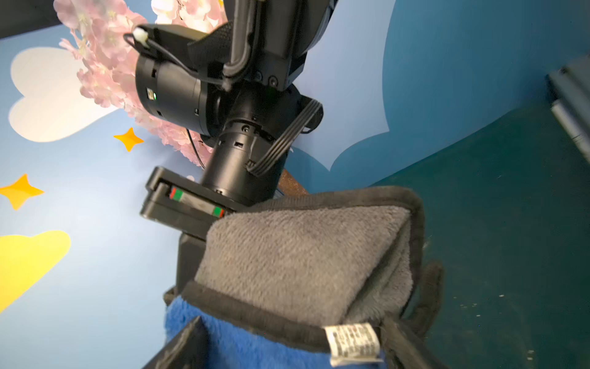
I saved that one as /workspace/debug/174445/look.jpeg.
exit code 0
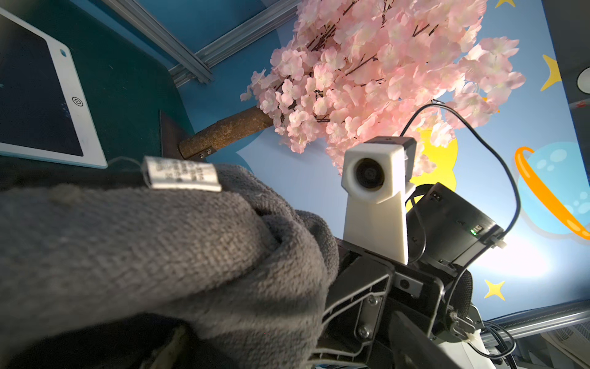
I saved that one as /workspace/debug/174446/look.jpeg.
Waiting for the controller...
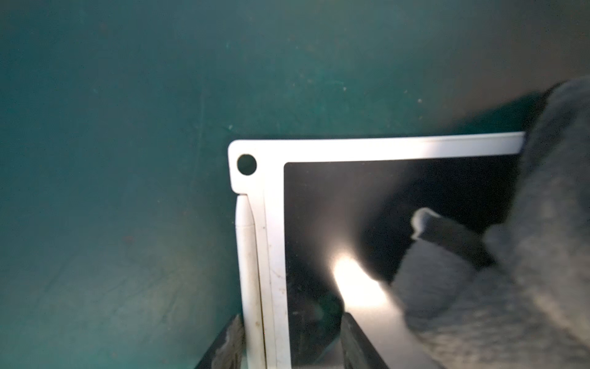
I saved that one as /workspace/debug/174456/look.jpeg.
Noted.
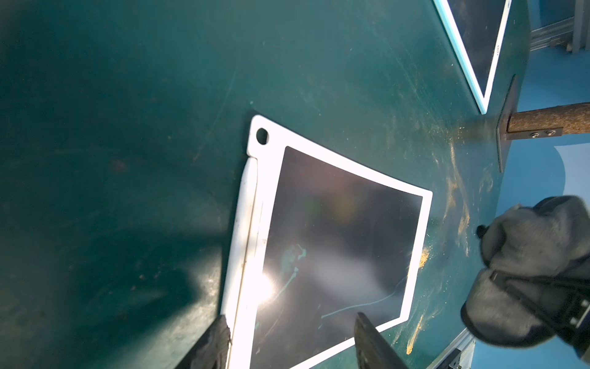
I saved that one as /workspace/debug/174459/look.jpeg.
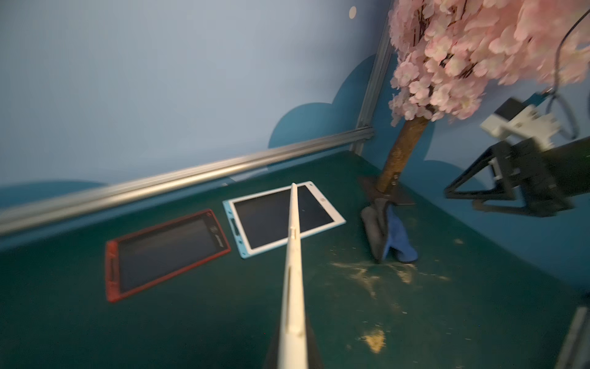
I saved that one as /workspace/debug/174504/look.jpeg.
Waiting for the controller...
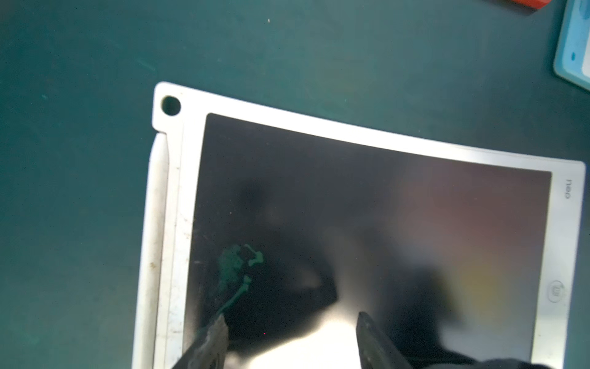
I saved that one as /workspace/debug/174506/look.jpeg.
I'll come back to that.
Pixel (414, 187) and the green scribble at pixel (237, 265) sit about 4 inches from each other.
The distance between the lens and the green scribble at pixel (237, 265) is 4 inches.
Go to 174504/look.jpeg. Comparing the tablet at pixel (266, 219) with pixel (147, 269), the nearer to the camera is pixel (147, 269).
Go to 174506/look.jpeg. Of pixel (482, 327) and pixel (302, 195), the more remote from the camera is pixel (482, 327).
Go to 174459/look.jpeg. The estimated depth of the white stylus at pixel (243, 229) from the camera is 4 inches.
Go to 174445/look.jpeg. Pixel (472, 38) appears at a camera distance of 13 inches.
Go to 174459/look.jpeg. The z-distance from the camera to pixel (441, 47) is 9 inches.
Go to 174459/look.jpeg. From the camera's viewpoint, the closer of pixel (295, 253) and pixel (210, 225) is pixel (210, 225).
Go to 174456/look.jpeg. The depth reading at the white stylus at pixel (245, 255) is 4 inches.
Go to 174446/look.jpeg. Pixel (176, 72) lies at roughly 22 inches from the camera.
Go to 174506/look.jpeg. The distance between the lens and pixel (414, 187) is 4 inches.
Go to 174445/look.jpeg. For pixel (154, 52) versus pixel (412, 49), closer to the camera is pixel (154, 52).
